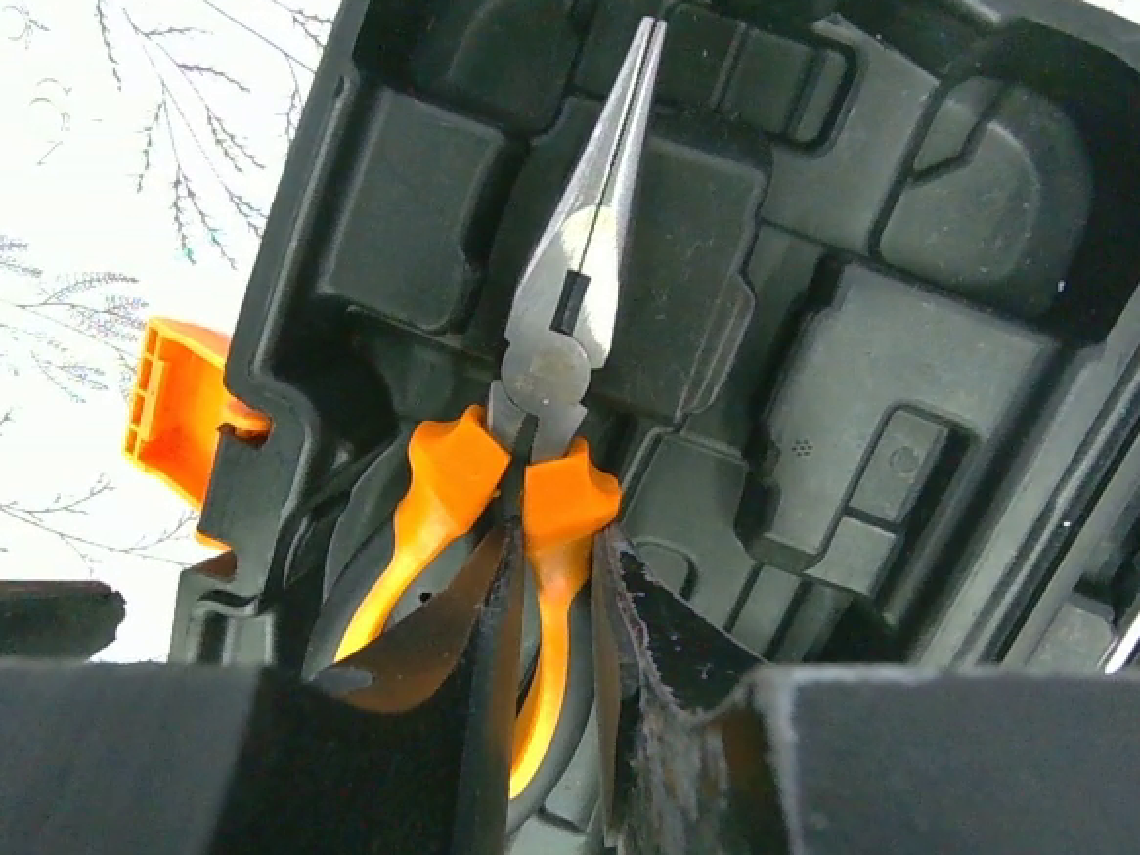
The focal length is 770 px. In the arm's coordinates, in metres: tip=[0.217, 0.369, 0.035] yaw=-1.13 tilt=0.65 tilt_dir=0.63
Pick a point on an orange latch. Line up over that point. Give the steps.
Orange latch: at (184, 405)
Going straight down, the gripper lands at: (558, 540)
Gap right in the image ≈ -0.094 m
Gap up in the image ≈ 0.021 m
Image right, in the arm's axes = (cos(yaw), sin(yaw)) = (cos(-1.13), sin(-1.13)) = (0.427, -0.904)
Image up, in the arm's axes = (-sin(yaw), cos(yaw)) = (0.904, 0.427)
Move = gap right · image right + gap up · image up = -0.094 · (0.427, -0.904) + 0.021 · (0.904, 0.427) = (-0.021, 0.094) m
Target = tip + move = (0.217, 0.369) + (-0.021, 0.094) = (0.196, 0.463) m
Distance to move = √((-0.021)² + 0.094²) = 0.096 m
Lined up before moving (within 0.02 m)? 0.096 ≥ 0.02, so no
